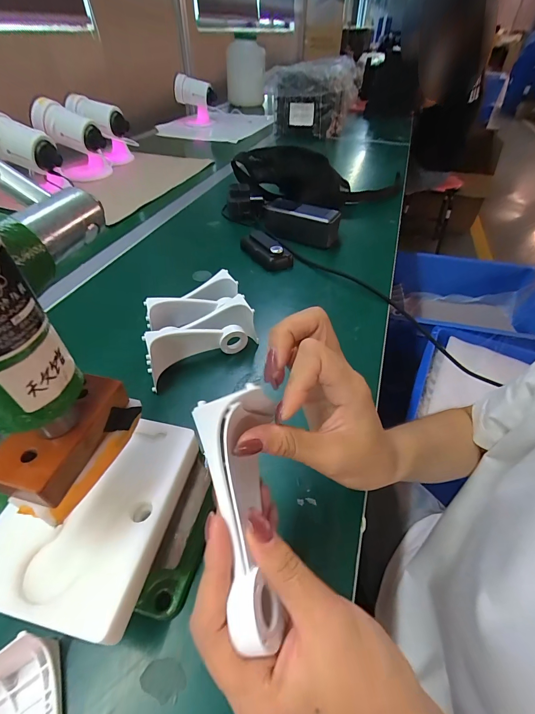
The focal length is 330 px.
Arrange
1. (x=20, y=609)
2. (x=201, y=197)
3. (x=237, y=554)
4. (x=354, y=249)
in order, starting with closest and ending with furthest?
(x=237, y=554) < (x=20, y=609) < (x=354, y=249) < (x=201, y=197)

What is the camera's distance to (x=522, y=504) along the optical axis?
0.237 m

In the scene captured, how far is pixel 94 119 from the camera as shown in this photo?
0.824 m

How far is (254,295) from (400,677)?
421 millimetres

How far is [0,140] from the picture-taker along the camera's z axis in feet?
2.143

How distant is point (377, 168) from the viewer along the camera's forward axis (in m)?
1.010

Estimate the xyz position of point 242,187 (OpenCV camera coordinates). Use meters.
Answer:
(-0.051, -0.338, 0.651)

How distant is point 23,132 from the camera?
2.168 feet

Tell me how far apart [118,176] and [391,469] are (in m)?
1.031

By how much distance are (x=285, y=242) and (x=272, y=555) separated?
1.707 ft

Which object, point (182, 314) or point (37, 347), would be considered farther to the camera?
point (182, 314)

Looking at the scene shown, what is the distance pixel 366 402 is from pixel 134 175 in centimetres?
104.9

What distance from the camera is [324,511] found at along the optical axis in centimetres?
27.0

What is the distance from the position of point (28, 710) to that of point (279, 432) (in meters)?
0.214

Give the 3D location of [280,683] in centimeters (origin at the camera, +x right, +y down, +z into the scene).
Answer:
(0.6, 14.3, 14.2)

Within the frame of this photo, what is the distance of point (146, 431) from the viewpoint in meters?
0.262

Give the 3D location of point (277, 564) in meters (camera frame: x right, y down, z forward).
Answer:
(0.005, 0.101, 0.158)

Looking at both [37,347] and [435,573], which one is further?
[435,573]

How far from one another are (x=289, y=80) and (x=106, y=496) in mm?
1290

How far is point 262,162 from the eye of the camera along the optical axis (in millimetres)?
676

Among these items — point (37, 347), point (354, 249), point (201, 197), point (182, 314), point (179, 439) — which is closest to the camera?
point (37, 347)

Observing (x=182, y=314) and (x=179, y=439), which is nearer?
(x=179, y=439)

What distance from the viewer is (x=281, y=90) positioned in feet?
3.457
